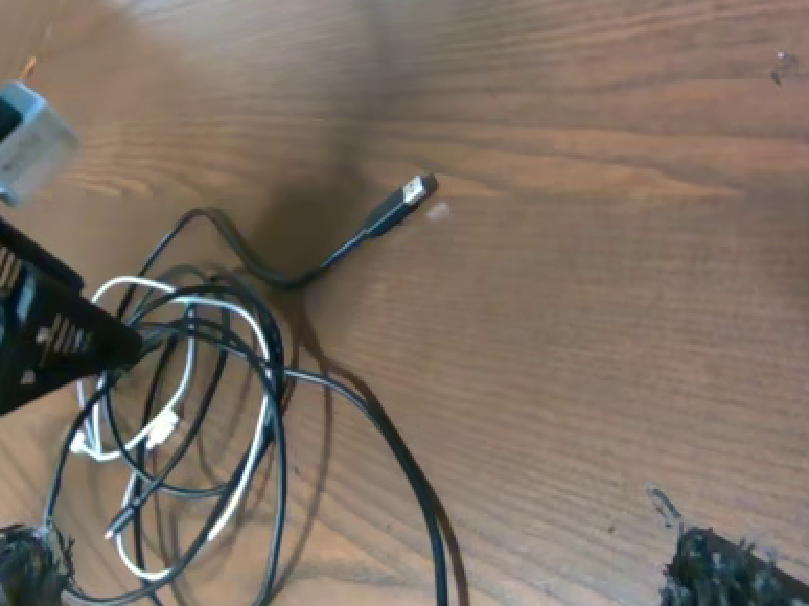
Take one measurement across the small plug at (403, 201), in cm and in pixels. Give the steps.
Physical size ≈ 4.8 cm
Opposite edges: (364, 237), (432, 175)
Apparent size = √((432 − 364)² + (237 − 175)²) = 92 px
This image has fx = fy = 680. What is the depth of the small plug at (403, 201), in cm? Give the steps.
Depth = focal length × physical size / apparent size = 680 × 4.8 / 92 = 35.5 cm
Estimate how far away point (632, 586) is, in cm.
22.8
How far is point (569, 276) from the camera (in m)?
0.281
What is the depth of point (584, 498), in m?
0.248
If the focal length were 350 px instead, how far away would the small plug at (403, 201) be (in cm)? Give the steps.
Depth = focal length × physical size / apparent size = 350 × 4.8 / 92 = 18.3 cm
